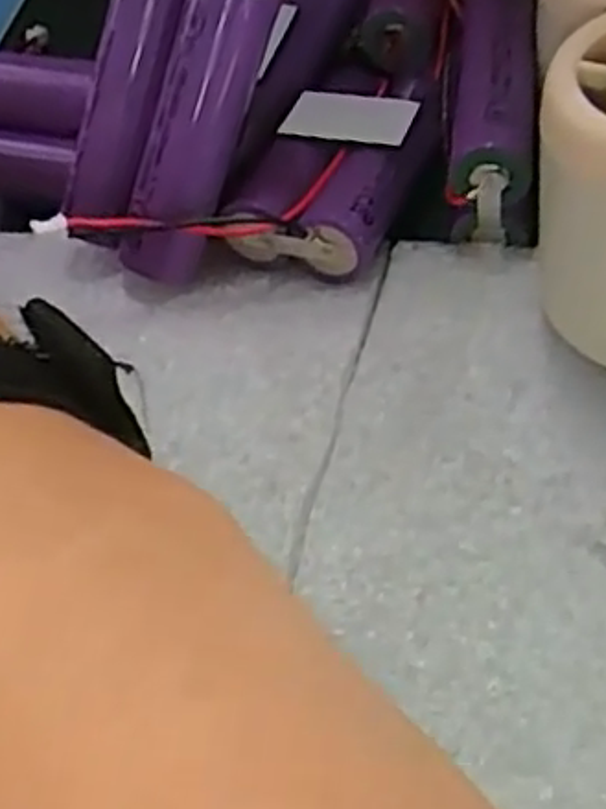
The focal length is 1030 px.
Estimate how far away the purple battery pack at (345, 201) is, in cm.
24.4
